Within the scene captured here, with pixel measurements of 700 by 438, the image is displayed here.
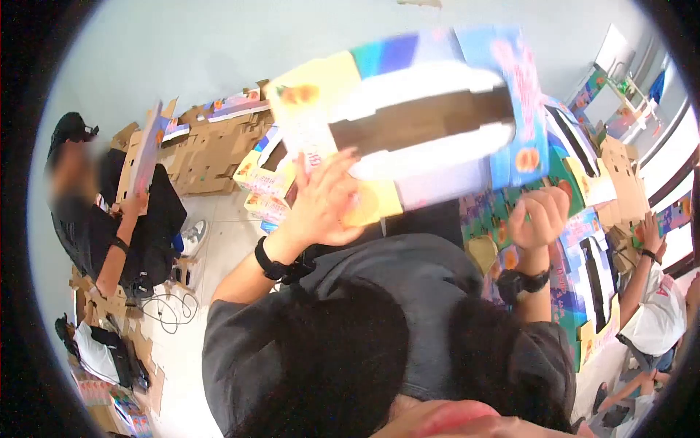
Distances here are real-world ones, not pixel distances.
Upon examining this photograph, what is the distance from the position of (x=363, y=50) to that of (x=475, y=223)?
0.820m

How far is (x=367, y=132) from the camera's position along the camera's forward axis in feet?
1.182

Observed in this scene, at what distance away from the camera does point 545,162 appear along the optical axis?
276 millimetres

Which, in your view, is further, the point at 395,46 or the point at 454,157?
the point at 454,157

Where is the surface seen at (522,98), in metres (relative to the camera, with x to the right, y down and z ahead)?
(0.222, -0.170, 0.232)

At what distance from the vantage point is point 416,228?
1.427ft

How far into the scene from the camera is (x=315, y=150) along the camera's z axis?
294 millimetres

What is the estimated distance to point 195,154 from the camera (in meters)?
1.155

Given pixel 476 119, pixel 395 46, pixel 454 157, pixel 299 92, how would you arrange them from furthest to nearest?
pixel 476 119 → pixel 454 157 → pixel 299 92 → pixel 395 46

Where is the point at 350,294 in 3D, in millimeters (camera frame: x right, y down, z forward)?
(-24, 107, 296)

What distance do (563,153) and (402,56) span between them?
0.464 metres

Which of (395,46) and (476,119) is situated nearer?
(395,46)

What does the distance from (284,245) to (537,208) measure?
1.121 feet

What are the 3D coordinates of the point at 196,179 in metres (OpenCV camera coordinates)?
(-1.060, -0.229, 1.069)

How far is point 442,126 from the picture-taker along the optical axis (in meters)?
0.350

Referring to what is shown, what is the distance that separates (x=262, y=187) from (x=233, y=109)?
1052 millimetres

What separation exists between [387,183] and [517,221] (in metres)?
0.183

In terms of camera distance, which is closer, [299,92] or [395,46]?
[395,46]

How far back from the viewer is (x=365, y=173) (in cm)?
30.4

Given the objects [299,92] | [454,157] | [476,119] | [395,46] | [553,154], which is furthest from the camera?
[553,154]

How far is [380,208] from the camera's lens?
0.325m

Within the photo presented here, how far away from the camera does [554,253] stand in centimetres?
39.6

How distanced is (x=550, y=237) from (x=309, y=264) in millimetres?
362
